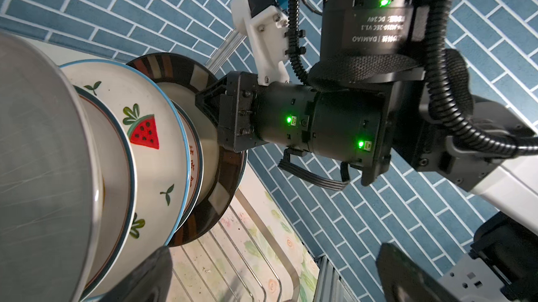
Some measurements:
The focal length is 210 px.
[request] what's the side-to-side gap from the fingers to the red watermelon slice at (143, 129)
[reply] 128 mm to the left
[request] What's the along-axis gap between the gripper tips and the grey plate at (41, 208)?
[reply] About 41 mm
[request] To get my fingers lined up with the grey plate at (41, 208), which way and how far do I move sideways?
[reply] 150 mm to the left
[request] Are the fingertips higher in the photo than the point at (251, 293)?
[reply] Yes
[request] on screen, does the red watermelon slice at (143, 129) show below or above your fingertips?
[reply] Above
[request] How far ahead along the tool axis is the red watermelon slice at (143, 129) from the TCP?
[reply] About 129 mm
